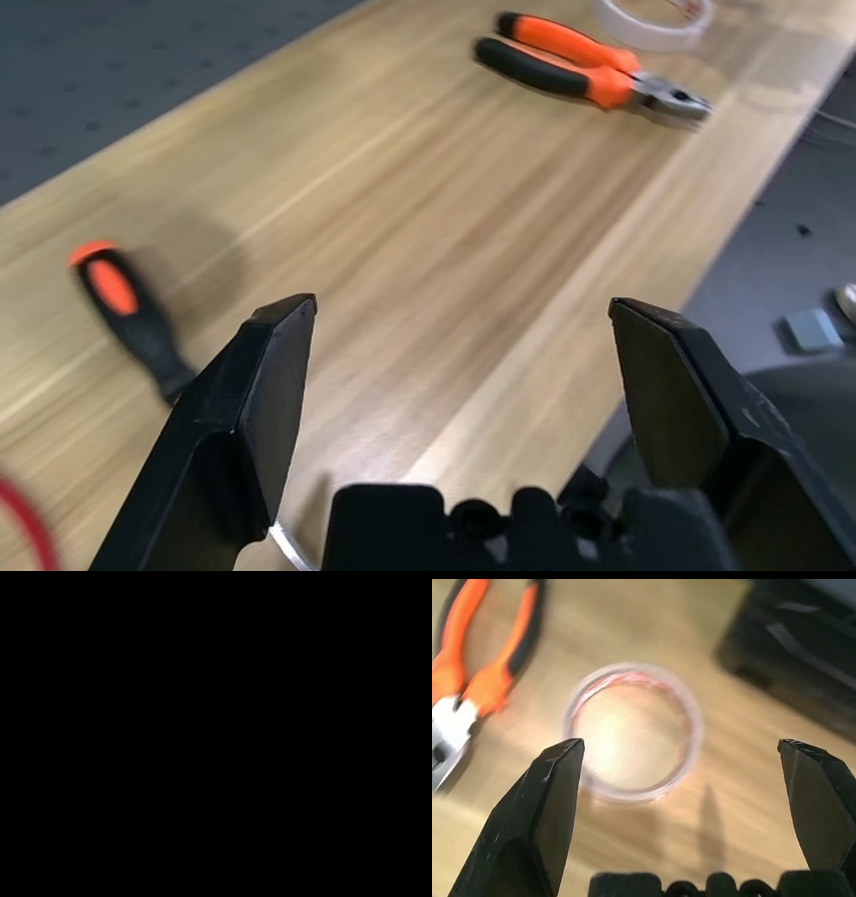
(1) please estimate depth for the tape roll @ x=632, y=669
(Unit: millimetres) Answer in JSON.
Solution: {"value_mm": 228}
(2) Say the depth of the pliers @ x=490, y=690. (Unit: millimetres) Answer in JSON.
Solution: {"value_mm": 207}
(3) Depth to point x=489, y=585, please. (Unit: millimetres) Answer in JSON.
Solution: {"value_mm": 228}
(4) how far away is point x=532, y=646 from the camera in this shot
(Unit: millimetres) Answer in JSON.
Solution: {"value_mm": 223}
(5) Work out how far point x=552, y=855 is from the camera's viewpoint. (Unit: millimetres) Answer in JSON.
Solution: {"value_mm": 87}
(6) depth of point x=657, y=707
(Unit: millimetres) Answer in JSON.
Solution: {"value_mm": 226}
